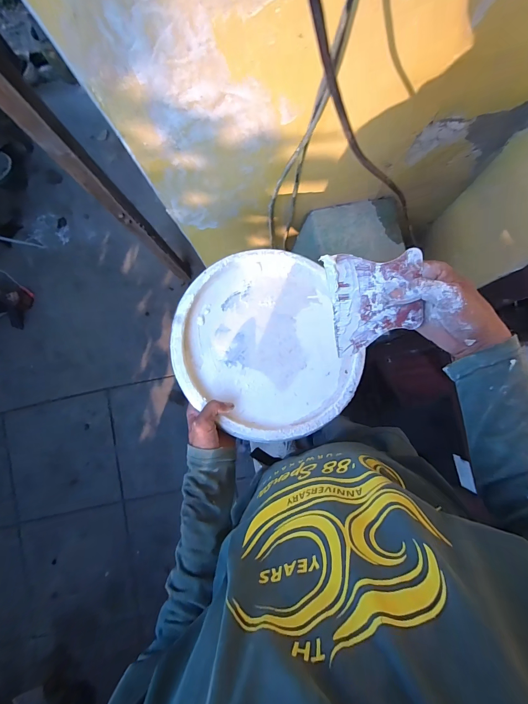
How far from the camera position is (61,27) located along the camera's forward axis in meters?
0.27

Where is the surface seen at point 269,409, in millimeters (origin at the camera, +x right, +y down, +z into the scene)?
(8, 88, 490)

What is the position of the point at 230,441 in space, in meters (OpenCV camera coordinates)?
(-0.050, 0.133, 0.477)

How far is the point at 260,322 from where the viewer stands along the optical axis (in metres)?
0.51

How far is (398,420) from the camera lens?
2195 mm

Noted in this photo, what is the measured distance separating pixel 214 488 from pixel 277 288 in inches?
12.45

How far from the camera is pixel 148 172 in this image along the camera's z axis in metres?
0.46

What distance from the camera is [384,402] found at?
2.23 m

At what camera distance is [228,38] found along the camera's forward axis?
0.995 feet

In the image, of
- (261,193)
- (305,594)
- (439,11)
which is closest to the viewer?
(305,594)

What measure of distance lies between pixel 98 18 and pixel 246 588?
50.5 cm

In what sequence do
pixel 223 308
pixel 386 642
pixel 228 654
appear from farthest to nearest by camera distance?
1. pixel 223 308
2. pixel 228 654
3. pixel 386 642

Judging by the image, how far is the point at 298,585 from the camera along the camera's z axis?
0.884ft

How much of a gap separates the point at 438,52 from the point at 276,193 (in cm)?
27.5

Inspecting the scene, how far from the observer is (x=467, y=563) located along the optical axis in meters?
0.23

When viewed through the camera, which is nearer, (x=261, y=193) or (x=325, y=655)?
(x=325, y=655)

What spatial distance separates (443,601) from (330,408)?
0.946 feet

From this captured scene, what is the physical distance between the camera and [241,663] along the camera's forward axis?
21.7 centimetres

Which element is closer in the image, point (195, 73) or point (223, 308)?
point (195, 73)

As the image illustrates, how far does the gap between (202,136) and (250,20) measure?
139 millimetres

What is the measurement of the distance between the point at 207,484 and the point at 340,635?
25.4cm

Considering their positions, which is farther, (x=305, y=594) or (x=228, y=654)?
(x=305, y=594)

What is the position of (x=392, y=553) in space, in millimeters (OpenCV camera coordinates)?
(103, 162, 257)
